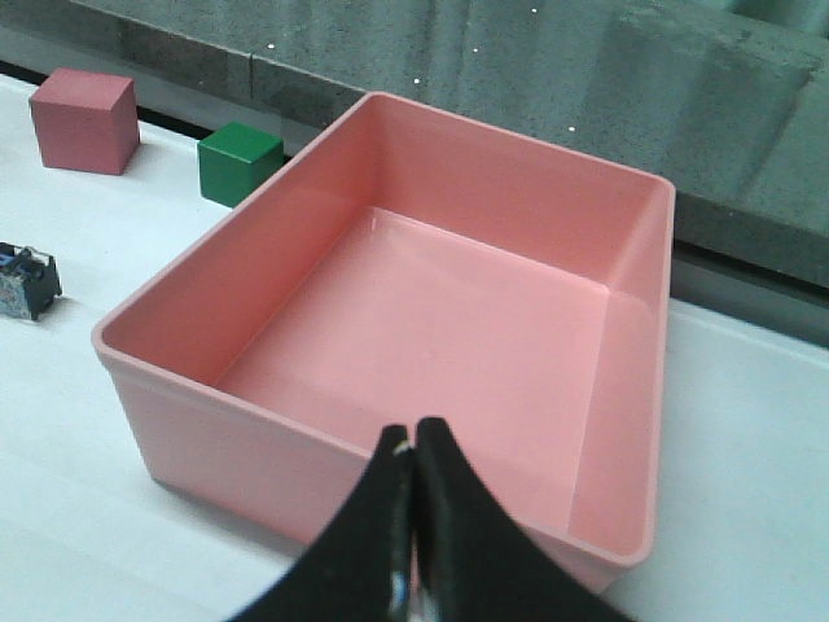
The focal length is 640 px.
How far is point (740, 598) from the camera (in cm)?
33.7
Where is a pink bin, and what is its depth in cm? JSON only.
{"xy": [442, 264], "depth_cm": 50.3}
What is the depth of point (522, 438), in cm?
38.4
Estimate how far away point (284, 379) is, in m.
0.386
